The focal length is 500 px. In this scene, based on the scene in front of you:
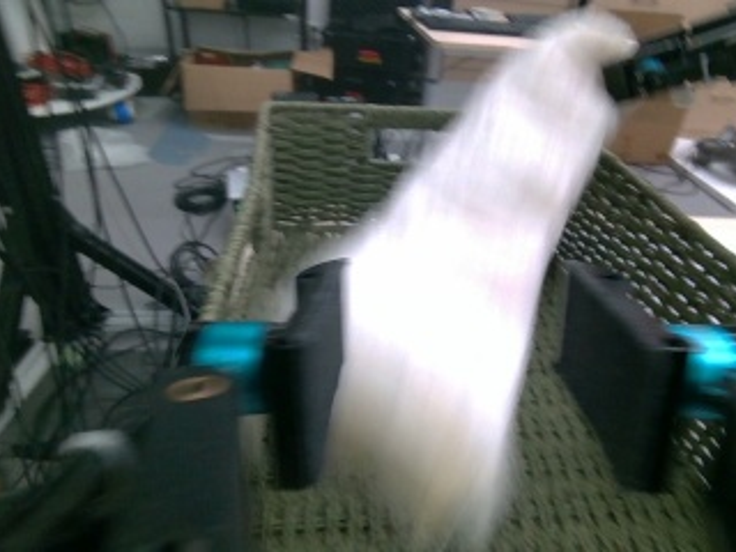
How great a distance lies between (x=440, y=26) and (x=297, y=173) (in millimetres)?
1341

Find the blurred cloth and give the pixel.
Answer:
(458,265)

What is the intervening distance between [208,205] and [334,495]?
1753 millimetres

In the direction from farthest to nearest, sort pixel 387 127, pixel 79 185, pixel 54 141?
pixel 54 141 → pixel 79 185 → pixel 387 127

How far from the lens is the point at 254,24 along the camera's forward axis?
9.395ft

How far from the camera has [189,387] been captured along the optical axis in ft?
0.225

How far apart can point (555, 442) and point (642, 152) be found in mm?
2571

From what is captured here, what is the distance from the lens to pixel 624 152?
2.397m

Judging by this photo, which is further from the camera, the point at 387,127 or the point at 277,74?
the point at 277,74

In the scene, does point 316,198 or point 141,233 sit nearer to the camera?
point 316,198

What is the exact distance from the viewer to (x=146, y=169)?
211.6cm

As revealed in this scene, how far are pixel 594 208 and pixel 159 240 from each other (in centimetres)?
158.3

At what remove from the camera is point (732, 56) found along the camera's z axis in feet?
0.738

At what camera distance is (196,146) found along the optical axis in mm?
2334

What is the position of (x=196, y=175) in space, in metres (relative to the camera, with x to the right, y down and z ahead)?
(-0.693, -0.407, 2.084)

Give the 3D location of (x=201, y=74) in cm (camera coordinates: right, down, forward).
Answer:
(-76.0, -92.2, 233.9)

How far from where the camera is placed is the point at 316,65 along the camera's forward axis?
2.495 m

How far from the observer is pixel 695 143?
2510mm
